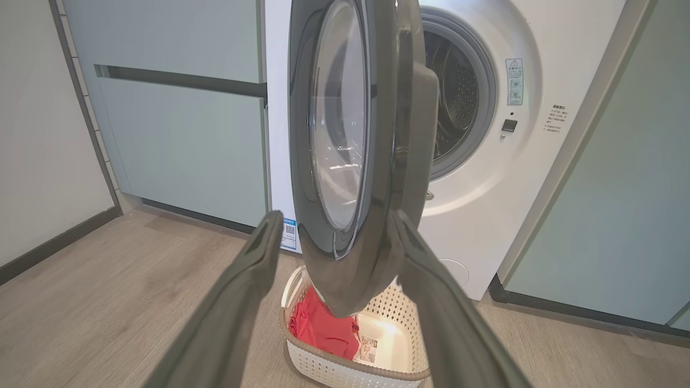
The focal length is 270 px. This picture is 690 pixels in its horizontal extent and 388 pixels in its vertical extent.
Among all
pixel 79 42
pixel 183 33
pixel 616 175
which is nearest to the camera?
pixel 616 175

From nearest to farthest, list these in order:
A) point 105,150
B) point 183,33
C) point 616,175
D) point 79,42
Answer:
point 616,175 < point 183,33 < point 79,42 < point 105,150

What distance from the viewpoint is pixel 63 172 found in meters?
0.731

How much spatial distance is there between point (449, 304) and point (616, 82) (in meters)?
0.578

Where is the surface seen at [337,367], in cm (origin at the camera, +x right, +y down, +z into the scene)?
(-0.9, 29.7, 43.3)

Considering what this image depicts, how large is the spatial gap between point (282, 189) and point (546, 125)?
585 mm

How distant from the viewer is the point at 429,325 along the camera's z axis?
69 mm

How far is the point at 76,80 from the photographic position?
706 mm

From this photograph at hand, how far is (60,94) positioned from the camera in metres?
0.680

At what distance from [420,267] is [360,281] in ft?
0.451

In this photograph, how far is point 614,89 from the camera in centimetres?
41.3

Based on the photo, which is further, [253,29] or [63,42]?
[63,42]

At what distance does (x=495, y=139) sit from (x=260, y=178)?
557mm

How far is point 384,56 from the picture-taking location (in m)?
0.139

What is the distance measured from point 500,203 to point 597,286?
33.4cm

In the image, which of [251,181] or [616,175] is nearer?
[616,175]

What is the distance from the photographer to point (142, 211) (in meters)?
0.959

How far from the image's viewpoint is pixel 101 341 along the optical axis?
0.545m

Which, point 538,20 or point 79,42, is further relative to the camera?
point 79,42

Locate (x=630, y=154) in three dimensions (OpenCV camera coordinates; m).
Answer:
(0.516, -0.060, 0.450)

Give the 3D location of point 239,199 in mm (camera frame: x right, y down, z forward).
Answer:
(-301, 35, 766)

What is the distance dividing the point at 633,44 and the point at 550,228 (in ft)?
1.170

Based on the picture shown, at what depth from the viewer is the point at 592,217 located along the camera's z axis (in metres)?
0.520
